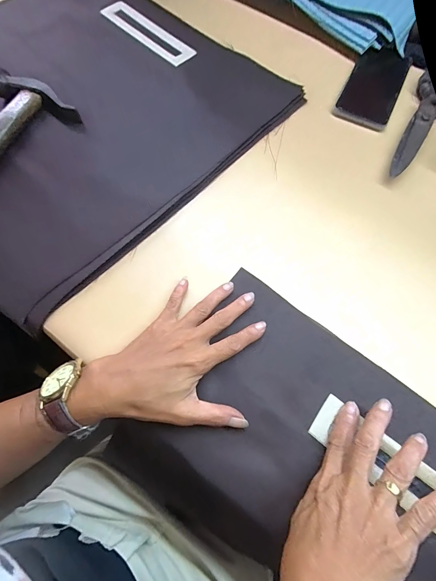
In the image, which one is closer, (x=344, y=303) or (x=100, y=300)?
(x=100, y=300)

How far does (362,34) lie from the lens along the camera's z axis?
42.5cm

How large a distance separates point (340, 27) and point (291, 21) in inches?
2.96

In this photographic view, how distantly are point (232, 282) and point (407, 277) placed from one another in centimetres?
21.6

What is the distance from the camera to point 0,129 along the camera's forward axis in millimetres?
333

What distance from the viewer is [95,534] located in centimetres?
29.0

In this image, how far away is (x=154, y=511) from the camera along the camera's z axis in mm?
344

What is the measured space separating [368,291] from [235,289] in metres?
0.179

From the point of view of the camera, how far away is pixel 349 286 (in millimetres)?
371

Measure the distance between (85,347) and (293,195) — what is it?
298 millimetres

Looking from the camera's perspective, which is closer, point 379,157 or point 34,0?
point 379,157

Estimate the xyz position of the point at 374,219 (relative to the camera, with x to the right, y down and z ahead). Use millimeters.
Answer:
(190, -86, 361)

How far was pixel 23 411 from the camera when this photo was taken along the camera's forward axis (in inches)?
9.59

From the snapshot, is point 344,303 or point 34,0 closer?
point 344,303

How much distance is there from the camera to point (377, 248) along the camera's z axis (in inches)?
14.26

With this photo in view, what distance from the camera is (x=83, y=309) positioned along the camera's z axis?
0.990 feet

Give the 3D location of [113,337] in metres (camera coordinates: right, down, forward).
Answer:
(-0.114, 0.051, 0.321)

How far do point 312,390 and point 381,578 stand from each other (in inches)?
4.97

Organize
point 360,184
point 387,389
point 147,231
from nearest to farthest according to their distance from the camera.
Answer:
1. point 387,389
2. point 147,231
3. point 360,184

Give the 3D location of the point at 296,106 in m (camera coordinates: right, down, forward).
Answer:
(0.106, -0.248, 0.402)

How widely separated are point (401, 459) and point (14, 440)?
0.982ft

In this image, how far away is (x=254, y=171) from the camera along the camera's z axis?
36.3 cm

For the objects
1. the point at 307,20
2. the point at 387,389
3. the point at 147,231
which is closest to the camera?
the point at 387,389
